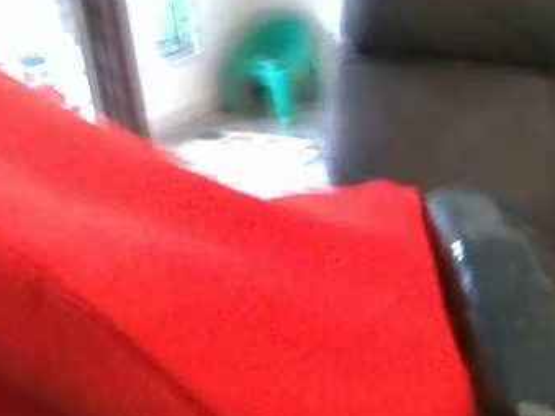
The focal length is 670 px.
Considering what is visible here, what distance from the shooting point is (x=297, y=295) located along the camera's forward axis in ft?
0.20

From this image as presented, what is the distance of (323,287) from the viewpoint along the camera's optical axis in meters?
0.06

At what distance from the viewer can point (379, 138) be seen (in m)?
0.81

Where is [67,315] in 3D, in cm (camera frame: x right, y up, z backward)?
(-1.8, -0.9, -5.8)

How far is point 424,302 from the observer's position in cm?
6.2

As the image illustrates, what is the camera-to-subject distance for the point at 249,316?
5.8cm

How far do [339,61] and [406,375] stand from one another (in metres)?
0.85

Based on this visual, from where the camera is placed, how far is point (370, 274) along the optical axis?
0.06 metres

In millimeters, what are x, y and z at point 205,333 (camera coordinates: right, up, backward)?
(-6, -11, -57)

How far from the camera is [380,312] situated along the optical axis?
0.06m

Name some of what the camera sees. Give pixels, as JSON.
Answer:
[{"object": "red cloth", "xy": [128, 392]}]

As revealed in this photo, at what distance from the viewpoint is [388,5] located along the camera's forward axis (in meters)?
0.80
